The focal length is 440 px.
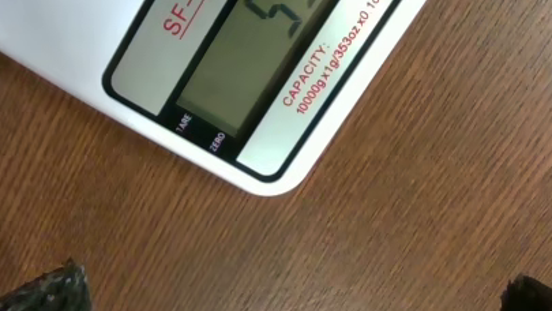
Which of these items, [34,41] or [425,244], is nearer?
[34,41]

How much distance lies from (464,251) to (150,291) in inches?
4.37

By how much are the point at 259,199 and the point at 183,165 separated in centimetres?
2.7

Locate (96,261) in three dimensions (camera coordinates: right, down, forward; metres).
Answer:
(-0.062, 0.036, 0.157)

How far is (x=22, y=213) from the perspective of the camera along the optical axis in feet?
0.503

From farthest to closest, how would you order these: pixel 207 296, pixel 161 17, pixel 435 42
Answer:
pixel 207 296, pixel 435 42, pixel 161 17

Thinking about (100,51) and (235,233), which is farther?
(235,233)

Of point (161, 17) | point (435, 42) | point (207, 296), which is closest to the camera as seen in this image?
point (161, 17)

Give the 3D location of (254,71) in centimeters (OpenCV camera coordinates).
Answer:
(-0.6, -2.3, 12.1)

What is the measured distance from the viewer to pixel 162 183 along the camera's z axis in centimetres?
14.9

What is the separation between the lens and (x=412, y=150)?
0.144 meters

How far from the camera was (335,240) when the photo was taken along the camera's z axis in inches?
6.02

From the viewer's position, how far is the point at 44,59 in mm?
117

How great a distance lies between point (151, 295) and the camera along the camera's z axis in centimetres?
16.0

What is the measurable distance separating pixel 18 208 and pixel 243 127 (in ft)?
0.280

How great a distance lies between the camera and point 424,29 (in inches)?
5.26

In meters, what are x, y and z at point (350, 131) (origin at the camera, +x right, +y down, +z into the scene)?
(0.024, -0.008, 0.143)

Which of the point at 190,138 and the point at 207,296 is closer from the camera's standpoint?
the point at 190,138

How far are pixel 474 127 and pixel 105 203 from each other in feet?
0.410

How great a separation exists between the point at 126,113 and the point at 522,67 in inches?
4.78

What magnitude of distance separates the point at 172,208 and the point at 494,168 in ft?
0.357

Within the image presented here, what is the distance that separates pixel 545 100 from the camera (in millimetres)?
138

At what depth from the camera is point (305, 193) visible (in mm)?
149
